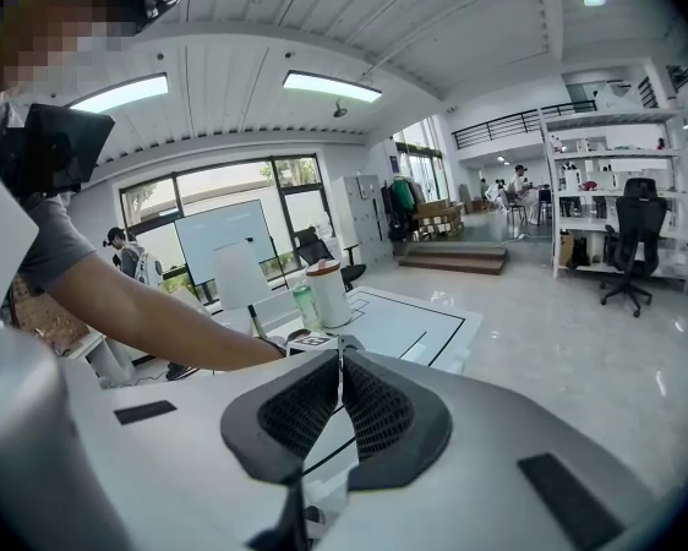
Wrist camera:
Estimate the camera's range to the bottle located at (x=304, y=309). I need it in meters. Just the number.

0.62

